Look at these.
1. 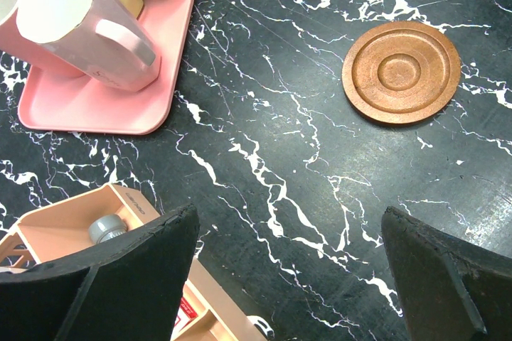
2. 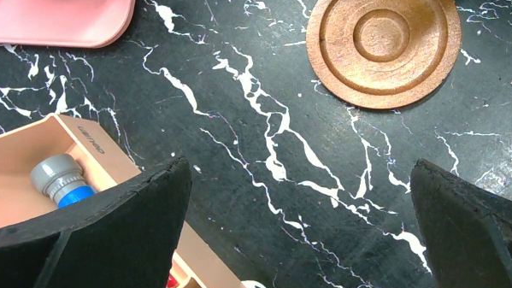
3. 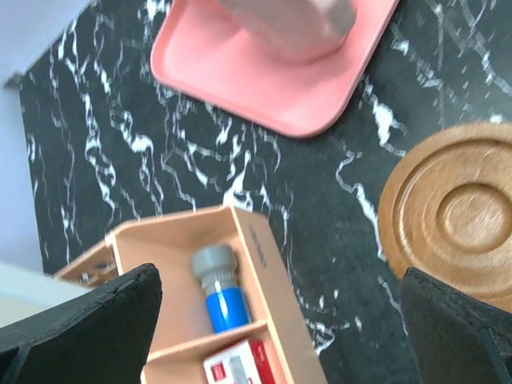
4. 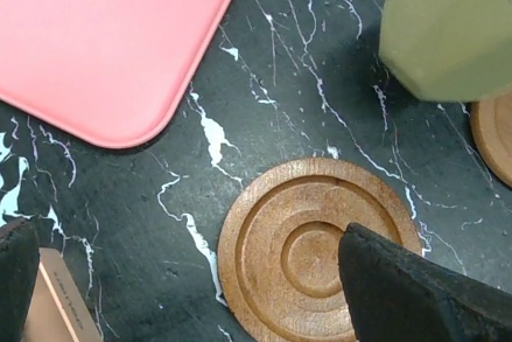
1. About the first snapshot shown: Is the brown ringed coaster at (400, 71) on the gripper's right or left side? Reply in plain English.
Relative to my fingers, the brown ringed coaster at (400, 71) is on my right.
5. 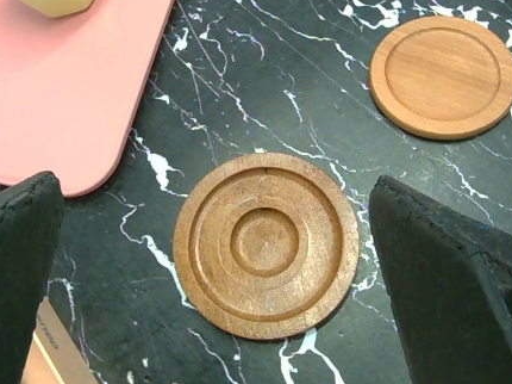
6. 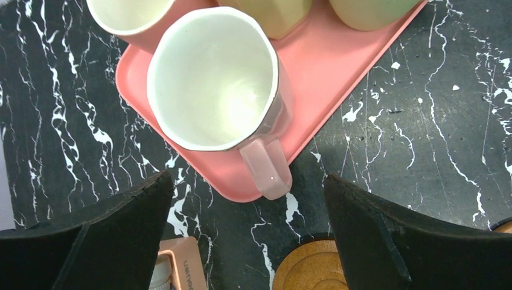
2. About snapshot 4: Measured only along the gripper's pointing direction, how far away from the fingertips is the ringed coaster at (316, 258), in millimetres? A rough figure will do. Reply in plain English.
The axial distance from the jaws to the ringed coaster at (316, 258) is 57 mm.
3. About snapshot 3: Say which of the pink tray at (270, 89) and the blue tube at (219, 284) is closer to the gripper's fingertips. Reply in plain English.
Between the pink tray at (270, 89) and the blue tube at (219, 284), the end effector is closest to the blue tube.
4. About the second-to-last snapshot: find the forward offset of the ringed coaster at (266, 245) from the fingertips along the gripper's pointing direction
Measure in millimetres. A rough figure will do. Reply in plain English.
In the gripper's forward direction, the gap from the tips to the ringed coaster at (266, 245) measures 57 mm.
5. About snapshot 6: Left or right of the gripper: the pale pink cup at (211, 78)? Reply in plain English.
To bring the tool in line with the pale pink cup at (211, 78), nudge it left.
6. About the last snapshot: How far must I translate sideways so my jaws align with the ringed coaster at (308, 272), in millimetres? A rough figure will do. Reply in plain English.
The left-right offset of the ringed coaster at (308, 272) with respect to the end effector is 53 mm to the right.
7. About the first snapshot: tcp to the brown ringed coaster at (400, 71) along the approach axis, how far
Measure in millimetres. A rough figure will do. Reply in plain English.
Along the tool axis, the brown ringed coaster at (400, 71) sits beyond the tool tip by 185 mm.
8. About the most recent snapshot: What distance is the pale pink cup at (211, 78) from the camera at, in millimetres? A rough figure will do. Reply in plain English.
In camera coordinates, the pale pink cup at (211, 78) has a depth of 186 mm.
